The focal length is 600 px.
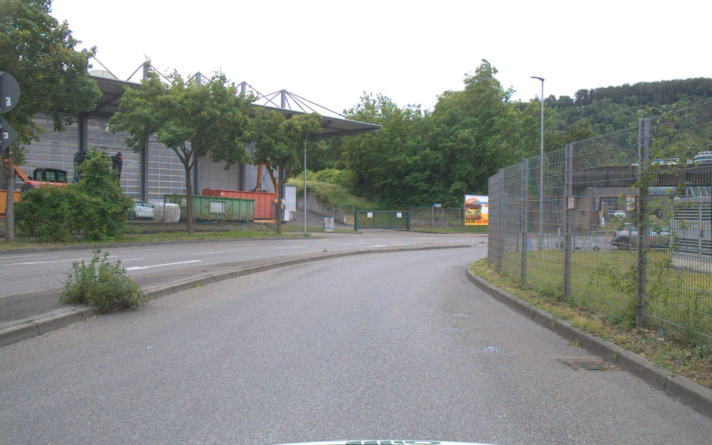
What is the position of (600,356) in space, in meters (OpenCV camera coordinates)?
(2.75, 1.51, 6.88)

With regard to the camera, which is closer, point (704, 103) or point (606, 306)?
point (704, 103)

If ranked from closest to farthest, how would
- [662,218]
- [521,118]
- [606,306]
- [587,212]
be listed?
[662,218] → [606,306] → [587,212] → [521,118]

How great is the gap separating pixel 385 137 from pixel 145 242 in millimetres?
39157

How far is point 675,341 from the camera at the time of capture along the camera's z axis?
6.51 meters

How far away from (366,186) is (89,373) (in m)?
69.0

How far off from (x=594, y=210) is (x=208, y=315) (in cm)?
595

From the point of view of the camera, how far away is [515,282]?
41.5 feet

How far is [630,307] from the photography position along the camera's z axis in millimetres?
8698

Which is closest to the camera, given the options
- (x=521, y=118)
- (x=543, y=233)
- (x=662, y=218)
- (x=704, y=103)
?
(x=704, y=103)

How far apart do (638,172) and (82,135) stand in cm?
4607

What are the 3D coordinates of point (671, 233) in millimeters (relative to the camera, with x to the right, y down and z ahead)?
(3485, 152, 6745)

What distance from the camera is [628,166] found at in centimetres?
774

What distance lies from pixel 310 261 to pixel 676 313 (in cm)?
1399

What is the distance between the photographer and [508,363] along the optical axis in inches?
257

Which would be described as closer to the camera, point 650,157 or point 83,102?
point 650,157

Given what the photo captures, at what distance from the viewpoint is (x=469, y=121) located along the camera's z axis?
62.4 meters

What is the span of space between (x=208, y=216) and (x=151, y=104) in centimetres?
993

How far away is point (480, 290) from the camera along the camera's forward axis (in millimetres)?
13077

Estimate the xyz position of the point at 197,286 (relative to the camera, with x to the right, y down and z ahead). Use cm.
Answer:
(-338, 132, 1232)

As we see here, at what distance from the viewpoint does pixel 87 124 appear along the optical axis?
45653 mm

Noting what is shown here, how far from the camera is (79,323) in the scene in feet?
26.6

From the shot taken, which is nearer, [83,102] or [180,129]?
[83,102]
